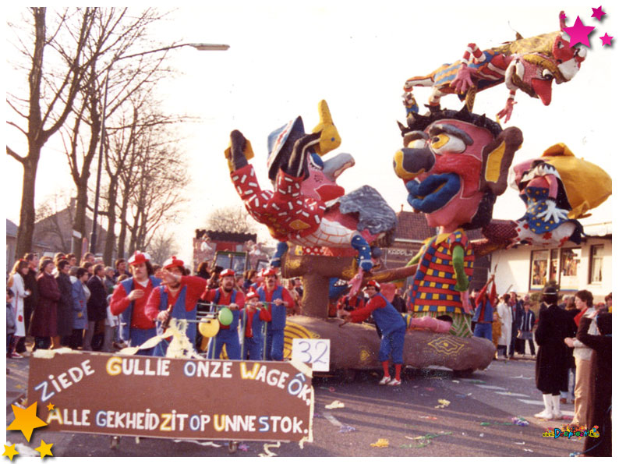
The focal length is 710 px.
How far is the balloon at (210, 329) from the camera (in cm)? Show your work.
Edges: (198, 327), (219, 327)
True span ≈ 21.2 cm
Apparent span = 219 - 198 = 21 px
Distance from the camera = focal length · true span / apparent span = 710 · 21.2 / 21 = 716.8 cm
